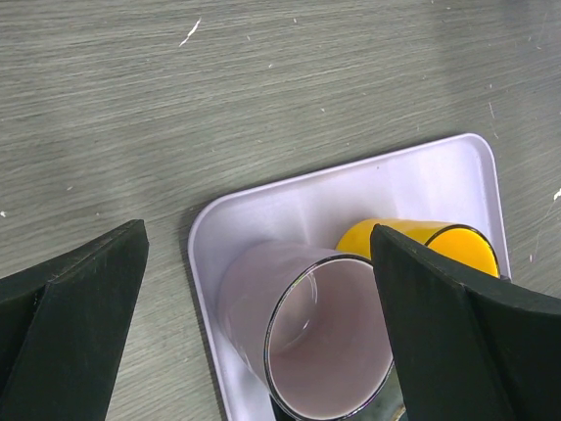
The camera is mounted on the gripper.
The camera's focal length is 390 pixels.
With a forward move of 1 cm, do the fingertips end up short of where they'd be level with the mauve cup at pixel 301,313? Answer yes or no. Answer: Yes.
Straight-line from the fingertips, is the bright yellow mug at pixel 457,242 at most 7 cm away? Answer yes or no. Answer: No.
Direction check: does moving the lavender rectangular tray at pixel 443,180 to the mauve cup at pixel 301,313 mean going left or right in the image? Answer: Left.
